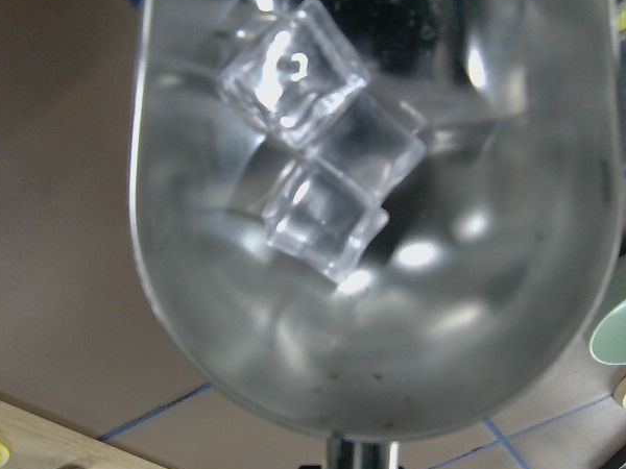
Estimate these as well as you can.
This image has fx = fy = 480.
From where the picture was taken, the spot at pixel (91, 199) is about 12.2 inches away.
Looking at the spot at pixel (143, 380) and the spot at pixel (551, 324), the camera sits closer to the spot at pixel (551, 324).
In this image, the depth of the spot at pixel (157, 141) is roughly 5.6 inches.
